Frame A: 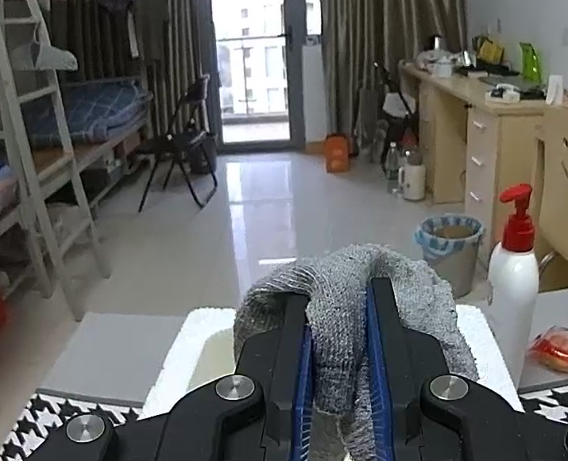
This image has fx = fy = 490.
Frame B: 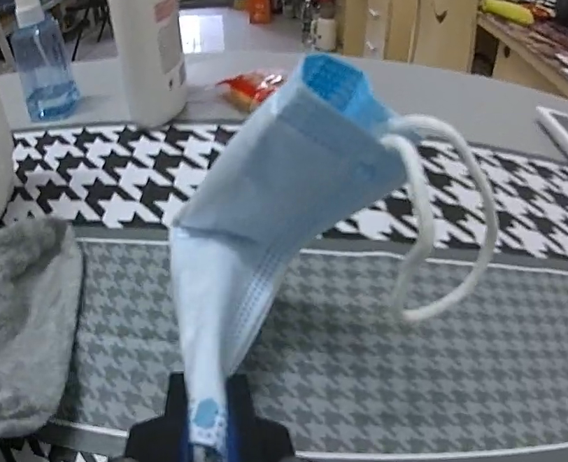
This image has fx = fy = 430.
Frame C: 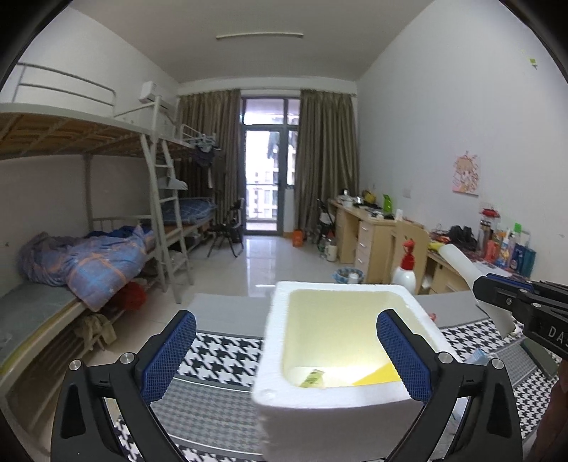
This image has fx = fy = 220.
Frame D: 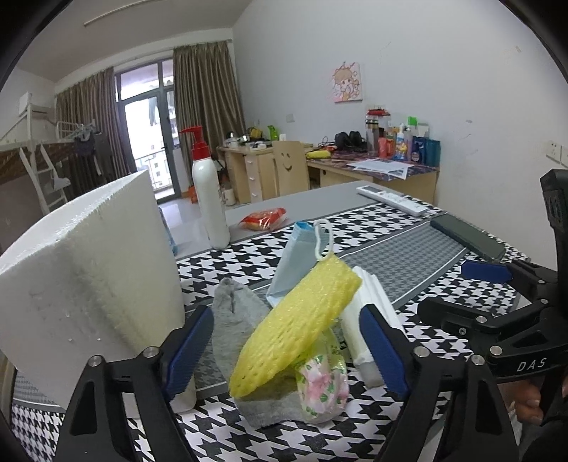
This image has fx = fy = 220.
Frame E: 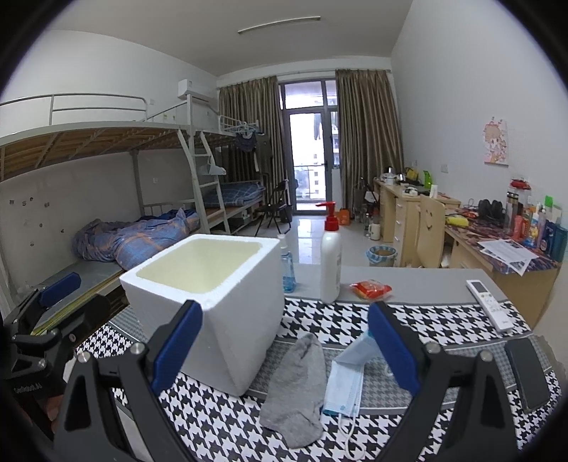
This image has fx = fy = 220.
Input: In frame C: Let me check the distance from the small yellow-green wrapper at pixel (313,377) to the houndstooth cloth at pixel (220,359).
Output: 17.8 cm
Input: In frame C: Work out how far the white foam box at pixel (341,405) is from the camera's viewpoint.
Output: 10.8 cm
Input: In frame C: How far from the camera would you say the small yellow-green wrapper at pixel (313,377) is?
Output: 23.9 cm
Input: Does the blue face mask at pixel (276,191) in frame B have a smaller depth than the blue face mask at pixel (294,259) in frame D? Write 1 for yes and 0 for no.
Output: 1
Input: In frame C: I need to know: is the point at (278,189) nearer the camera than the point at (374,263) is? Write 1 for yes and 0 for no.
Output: 0
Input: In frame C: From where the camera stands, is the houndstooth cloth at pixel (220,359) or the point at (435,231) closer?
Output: The houndstooth cloth at pixel (220,359)
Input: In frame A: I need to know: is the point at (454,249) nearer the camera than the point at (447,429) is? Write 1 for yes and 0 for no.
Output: 0
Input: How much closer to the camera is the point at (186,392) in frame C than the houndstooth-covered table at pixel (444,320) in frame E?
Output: 6.6 cm
